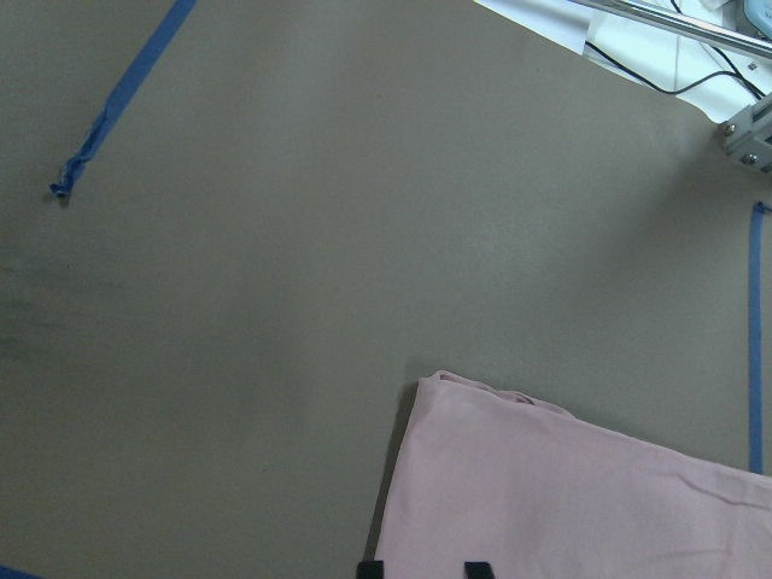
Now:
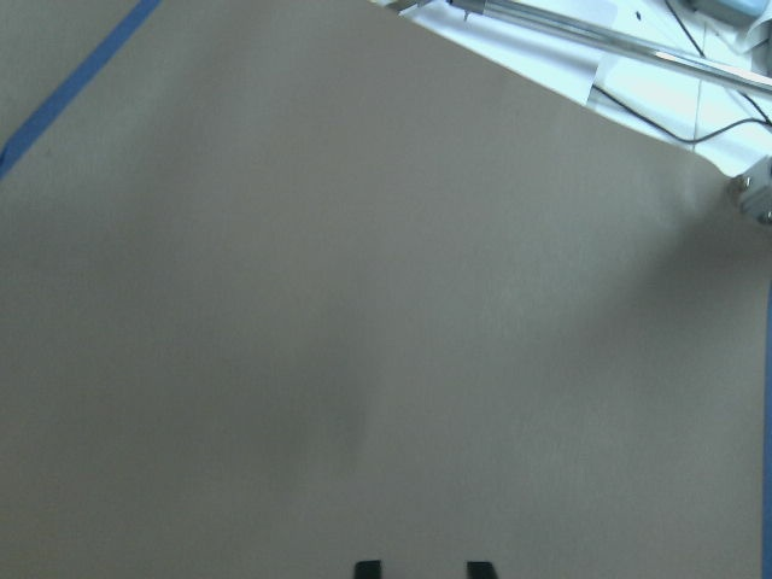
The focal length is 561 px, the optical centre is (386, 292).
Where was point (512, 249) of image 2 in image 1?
[540, 189]
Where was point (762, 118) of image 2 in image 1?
[733, 71]
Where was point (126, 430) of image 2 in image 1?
[247, 346]
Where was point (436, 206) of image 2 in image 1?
[475, 153]
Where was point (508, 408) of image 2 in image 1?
[548, 322]
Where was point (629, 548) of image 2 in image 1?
[648, 429]
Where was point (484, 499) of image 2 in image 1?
[535, 394]
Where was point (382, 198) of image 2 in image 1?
[430, 147]
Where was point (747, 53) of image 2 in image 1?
[718, 10]
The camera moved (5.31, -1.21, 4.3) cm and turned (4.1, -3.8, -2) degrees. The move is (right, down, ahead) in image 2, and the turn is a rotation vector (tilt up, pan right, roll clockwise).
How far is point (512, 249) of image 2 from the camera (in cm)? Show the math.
Same point in image 1: (540, 189)
Lens distortion: small
With the camera's turn undone = (540, 189) rotated by (-4.1, 3.8, 2) degrees = (582, 234)
Shift in x = 582 - 512 = 70 px
Pixels from centre = 582 - 386 = 196 px
Depth = (focal length × move right - pixels from centre × move ahead) / shift = (561 × 5.31 - 196 × 4.3) / 70 = (2978.91 - 842.8) / 70 = 2136.11 / 70 = 30.5 cm
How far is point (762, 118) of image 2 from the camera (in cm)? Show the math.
Same point in image 1: (733, 71)
Lens distortion: small
With the camera's turn undone = (733, 71) rotated by (-4.1, 3.8, 2) degrees = (784, 120)
Shift in x = 784 - 762 = 22 px
Pixels from centre = 784 - 386 = 398 px
Depth = (focal length × move right - pixels from centre × move ahead) / shift = (561 × 5.31 - 398 × 4.3) / 22 = (2978.91 - 1711.4) / 22 = 1267.51 / 22 = 57.6 cm
